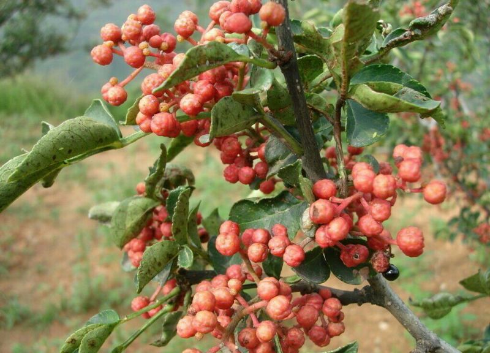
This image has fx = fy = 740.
How far apart, point to point, are the bunch of red fruit @ (372, 208) and the spot at (476, 285)? No need to be exact. 67 mm
Next: depth of the berry stem @ (151, 306) minus depth of the green leaf @ (65, 146). No need to be exact. 27 mm
Find the distance between the spot at (476, 285) and the camera. No need to be exact. 187 mm
Report the depth value at the spot at (177, 228). No need to be exact. 158 mm
